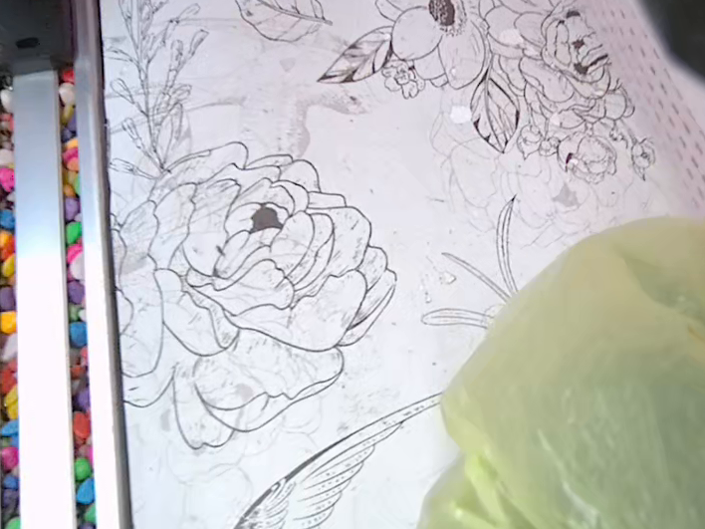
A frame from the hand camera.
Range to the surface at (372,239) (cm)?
34.4 cm from the camera.

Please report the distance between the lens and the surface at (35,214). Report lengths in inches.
Roughly 14.4 in.

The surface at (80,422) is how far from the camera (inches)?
The depth is 12.9 in.

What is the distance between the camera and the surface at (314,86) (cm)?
It's about 37.9 cm away.

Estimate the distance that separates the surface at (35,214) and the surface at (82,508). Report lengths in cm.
Just about 13.6 cm.

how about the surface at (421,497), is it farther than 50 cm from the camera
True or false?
False

